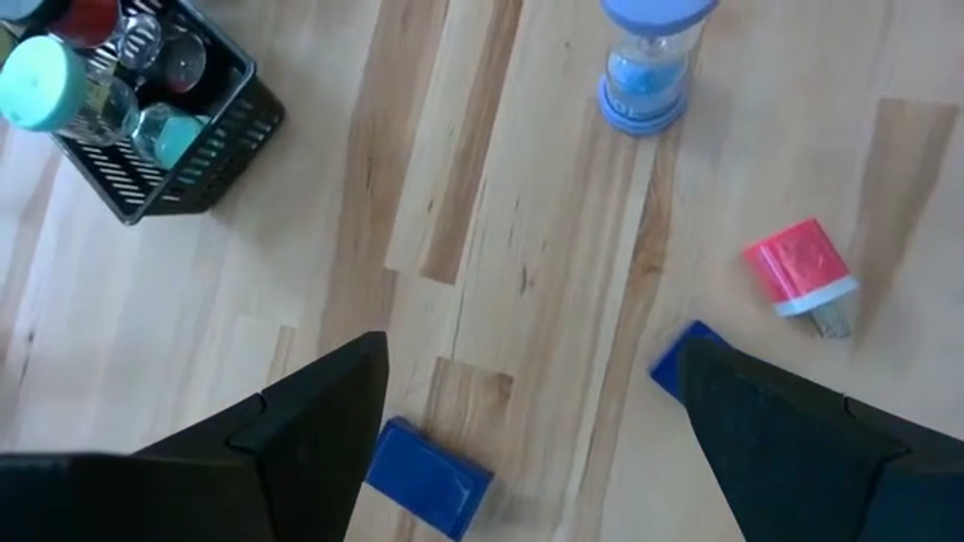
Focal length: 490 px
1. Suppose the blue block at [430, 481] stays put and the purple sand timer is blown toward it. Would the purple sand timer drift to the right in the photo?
No
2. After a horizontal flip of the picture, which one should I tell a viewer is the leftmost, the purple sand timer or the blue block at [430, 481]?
The purple sand timer
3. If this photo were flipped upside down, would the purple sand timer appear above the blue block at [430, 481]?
No
